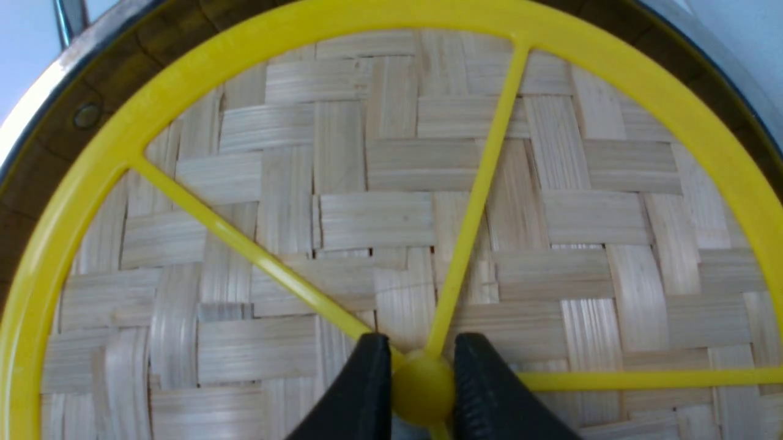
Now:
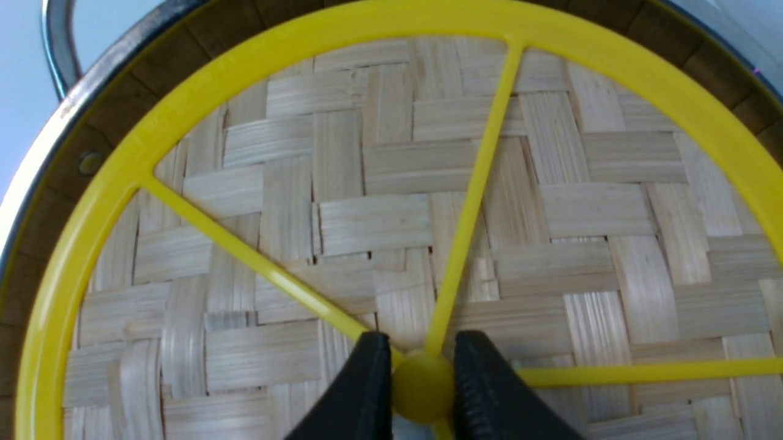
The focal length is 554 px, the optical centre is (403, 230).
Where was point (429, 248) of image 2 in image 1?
[431, 247]
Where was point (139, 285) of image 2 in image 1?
[126, 270]
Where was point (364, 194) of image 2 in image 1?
[367, 189]
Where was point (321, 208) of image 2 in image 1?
[322, 201]
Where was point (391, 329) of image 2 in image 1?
[390, 328]
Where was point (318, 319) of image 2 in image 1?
[316, 314]
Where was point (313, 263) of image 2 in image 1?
[312, 257]
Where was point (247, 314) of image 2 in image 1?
[242, 306]
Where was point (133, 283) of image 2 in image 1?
[120, 268]
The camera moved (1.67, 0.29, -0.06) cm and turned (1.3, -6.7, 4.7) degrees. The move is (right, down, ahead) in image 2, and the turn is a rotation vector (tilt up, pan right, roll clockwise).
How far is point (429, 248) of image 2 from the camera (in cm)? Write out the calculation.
Same point in image 1: (431, 247)
Lens distortion: small
Without the rotation = (431, 247) rotated by (-1.3, 6.7, -4.7) degrees = (498, 255)
Disparity in x = 498 − 429 = 69 px
Pixels from centre = 498 − 403 = 95 px
Depth = (focal length × move right − pixels from centre × move ahead) ÷ disparity = (554 × 1.67 − 95 × (-0.06)) ÷ 69 = (925.18 − (-5.7)) ÷ 69 = 930.88 ÷ 69 = 13.5 cm
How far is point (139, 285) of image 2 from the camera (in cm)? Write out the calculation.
Same point in image 1: (126, 270)
Lens distortion: small
Without the rotation = (126, 270) rotated by (-1.3, 6.7, -4.7) degrees = (207, 299)
Disparity in x = 207 − 139 = 68 px
Pixels from centre = 207 − 403 = -196 px
Depth = (focal length × move right − pixels from centre × move ahead) ÷ disparity = (554 × 1.67 − (-196) × (-0.06)) ÷ 68 = (925.18 − 11.76) ÷ 68 = 913.42 ÷ 68 = 13.4 cm
